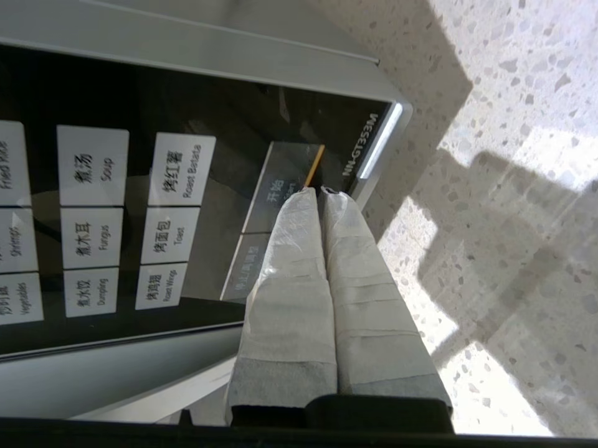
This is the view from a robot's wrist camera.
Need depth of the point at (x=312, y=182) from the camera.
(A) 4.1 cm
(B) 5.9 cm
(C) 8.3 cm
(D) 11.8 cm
(D) 11.8 cm
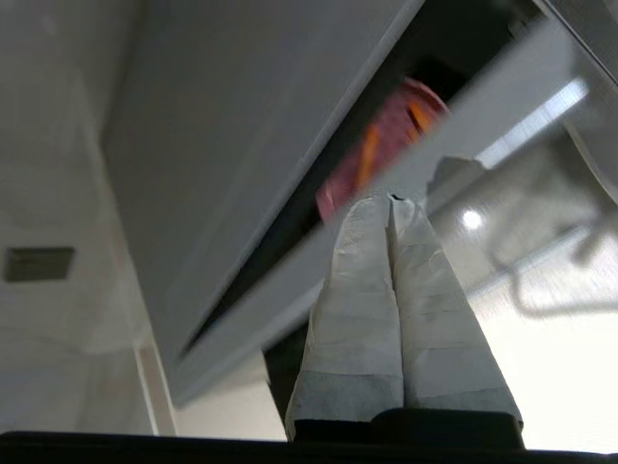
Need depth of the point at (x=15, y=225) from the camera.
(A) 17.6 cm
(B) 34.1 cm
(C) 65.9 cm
(C) 65.9 cm
